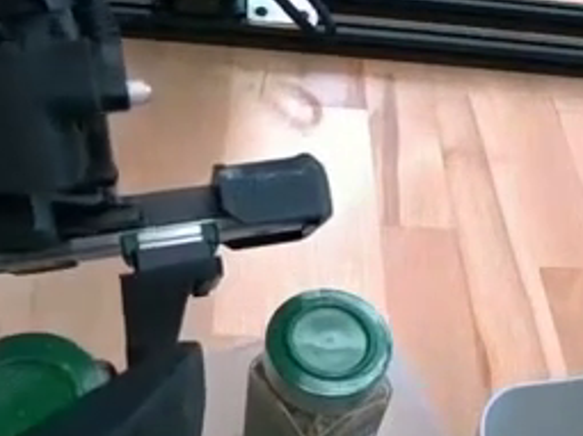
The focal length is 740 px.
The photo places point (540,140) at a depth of 544 mm.
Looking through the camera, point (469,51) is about 596 mm away.
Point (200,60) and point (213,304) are 230 mm apart.
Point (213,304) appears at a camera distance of 412 mm.
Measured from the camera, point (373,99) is 557 mm away.
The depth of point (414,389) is 384 mm.
